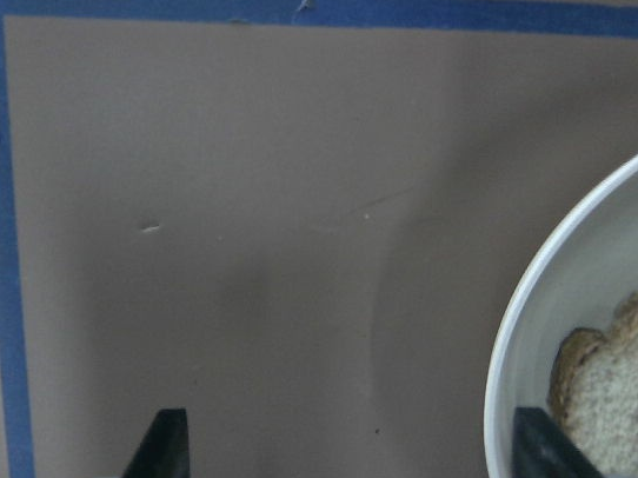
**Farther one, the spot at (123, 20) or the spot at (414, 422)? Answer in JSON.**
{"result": "spot at (414, 422)"}

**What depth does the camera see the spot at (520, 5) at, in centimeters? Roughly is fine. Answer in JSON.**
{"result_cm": 17}

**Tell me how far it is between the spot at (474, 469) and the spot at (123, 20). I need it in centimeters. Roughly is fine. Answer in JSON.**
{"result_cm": 21}

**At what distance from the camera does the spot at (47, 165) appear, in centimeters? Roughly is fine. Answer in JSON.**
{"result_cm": 18}

